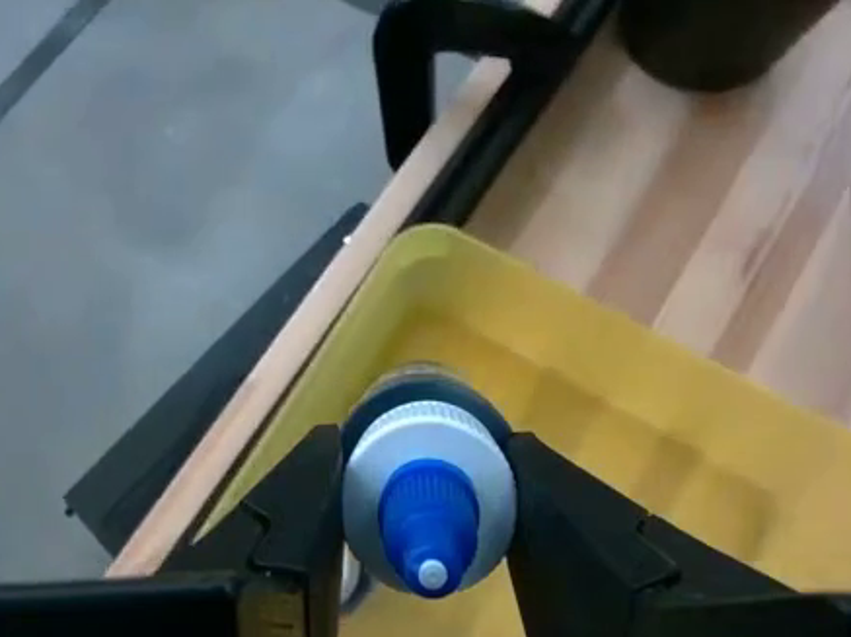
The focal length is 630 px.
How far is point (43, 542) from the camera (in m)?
1.127
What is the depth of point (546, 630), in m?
0.088
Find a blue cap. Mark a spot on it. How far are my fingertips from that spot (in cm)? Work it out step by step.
Where the fingertips would meet: pixel (443, 466), depth ≈ 11.0 cm
Blue cap: pixel (429, 507), depth ≈ 8.1 cm
Forward = object depth - fingertip depth = 8.1 - 11.0 = -2.9 cm
Right of the fingertips ≈ -0.4 cm
Down from the fingertips ≈ 0.0 cm
Distance = √(forward² + right² + down²) = √((-2.9)² + (-0.4)² + 0.0²) = 2.9 cm
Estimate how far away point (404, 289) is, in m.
0.266
